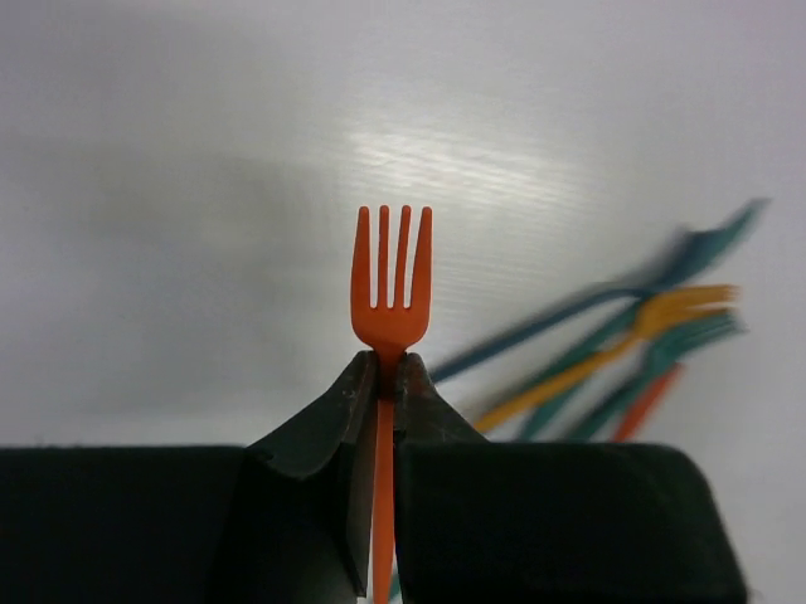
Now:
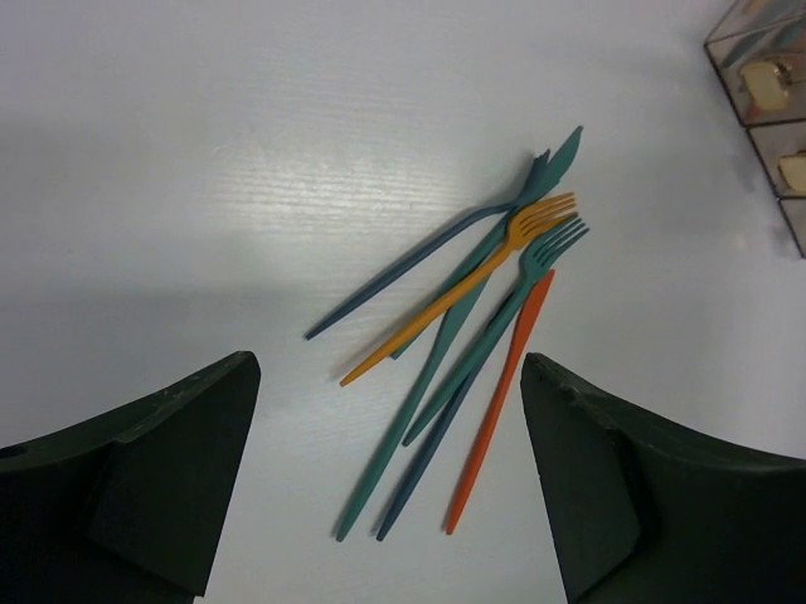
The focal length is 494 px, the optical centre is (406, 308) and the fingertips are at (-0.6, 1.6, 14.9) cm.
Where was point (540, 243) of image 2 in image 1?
[674, 335]
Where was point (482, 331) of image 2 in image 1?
[577, 425]
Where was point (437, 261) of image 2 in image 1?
[542, 341]
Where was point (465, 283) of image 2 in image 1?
[566, 375]
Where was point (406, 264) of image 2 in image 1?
[503, 343]
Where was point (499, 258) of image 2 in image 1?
[617, 348]
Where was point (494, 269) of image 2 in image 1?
[607, 362]
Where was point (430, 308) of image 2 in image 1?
[517, 399]
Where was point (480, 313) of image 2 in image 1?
[579, 407]
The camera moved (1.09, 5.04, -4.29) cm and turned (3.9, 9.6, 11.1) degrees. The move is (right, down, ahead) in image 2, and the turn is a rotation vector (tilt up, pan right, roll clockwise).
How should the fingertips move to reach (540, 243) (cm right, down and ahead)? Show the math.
Match in image 1: (674, 335)
Lens distortion: small
With the camera's turn undone = (674, 335) rotated by (-3.9, -9.6, -11.1) degrees = (579, 325)
Parallax in y = 325 - 243 = 82 px
Pixels from centre = 325 - 308 = 17 px
Depth = (focal length · move down - pixels from centre · move ahead) / parallax = (494 · 5.04 - 17 · (-4.29)) / 82 = (2489.76 - (-72.93)) / 82 = 2562.69 / 82 = 31.3 cm
Right of the camera = (x - centre x) · depth / focal length = (540 - 406) · 31.3 / 494 = 8.5 cm
Down from the camera = (y - centre y) · depth / focal length = (243 - 308) · 31.3 / 494 = -4.1 cm
Offset = (right, down, depth) - fingertips = (8.5, -4.1, 31.3) - (-0.6, 1.6, 14.9) = (9.1, -5.7, 16.4) cm
Is that point where the fingertips would close? no
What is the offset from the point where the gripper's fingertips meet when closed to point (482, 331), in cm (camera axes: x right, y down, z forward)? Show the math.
Match in image 1: (577, 425)
Lens distortion: small
With the camera's turn undone = (577, 425) rotated by (-3.9, -9.6, -11.1) degrees = (513, 428)
Parallax in y = 428 - 331 = 97 px
Pixels from centre = 428 - 308 = 120 px
Depth = (focal length · move down - pixels from centre · move ahead) / parallax = (494 · 5.04 - 120 · (-4.29)) / 97 = (2489.76 - (-514.8)) / 97 = 3004.56 / 97 = 31.0 cm
Right of the camera = (x - centre x) · depth / focal length = (482 - 406) · 31.0 / 494 = 4.8 cm
Down from the camera = (y - centre y) · depth / focal length = (331 - 308) · 31.0 / 494 = 1.4 cm
Offset = (right, down, depth) - fingertips = (4.8, 1.4, 31.0) - (-0.6, 1.6, 14.9) = (5.4, -0.2, 16.1) cm
Is that point where the fingertips would close? no
